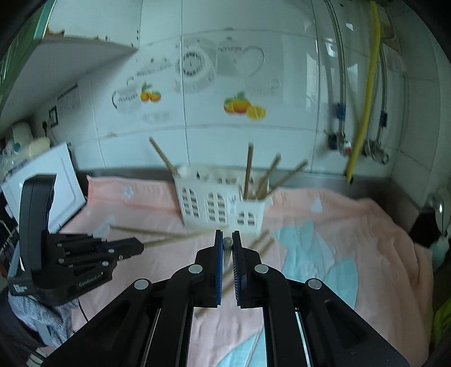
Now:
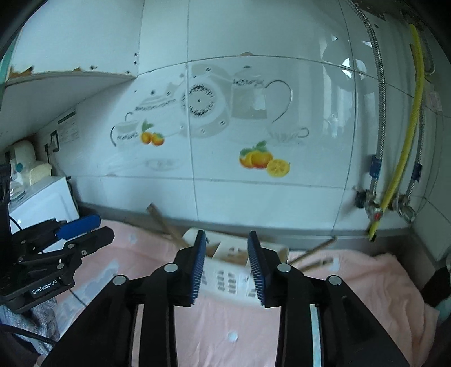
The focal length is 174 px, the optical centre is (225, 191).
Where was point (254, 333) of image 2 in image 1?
hidden
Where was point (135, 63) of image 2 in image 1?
[137, 38]
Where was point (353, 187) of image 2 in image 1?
[324, 130]
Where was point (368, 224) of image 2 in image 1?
[344, 167]
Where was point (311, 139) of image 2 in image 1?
[282, 89]
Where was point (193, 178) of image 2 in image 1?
[185, 126]
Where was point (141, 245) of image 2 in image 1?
[137, 197]
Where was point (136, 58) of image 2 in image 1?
[138, 34]
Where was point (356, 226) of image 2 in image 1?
[333, 168]
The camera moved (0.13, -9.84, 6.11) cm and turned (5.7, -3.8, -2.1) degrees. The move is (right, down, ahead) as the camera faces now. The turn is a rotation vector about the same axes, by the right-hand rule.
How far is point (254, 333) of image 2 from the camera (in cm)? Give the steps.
In image 1: hidden, so can't triangulate
Depth by eye ≈ 24.9 cm
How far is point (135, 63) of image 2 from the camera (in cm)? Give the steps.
In image 1: (137, 38)
Lens distortion: too large to triangulate
Depth by eye ≈ 26.8 cm
